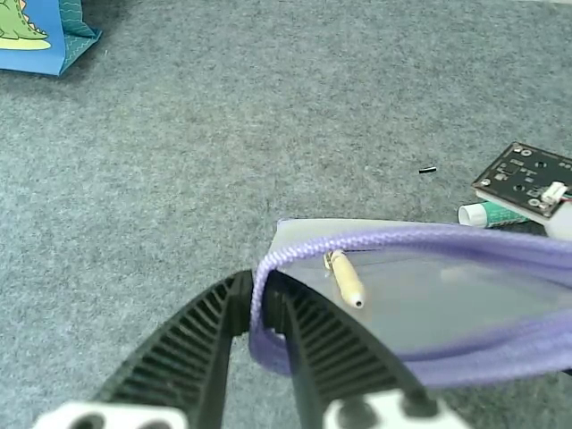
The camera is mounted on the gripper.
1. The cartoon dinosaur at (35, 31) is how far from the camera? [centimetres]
~29.3 cm
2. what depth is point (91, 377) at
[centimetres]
~24.9 cm
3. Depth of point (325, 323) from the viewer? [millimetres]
~104 mm
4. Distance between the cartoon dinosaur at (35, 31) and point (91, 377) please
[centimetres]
~24.3 cm
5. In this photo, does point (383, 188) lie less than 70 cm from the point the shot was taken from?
yes
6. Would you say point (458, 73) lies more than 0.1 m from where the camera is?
yes
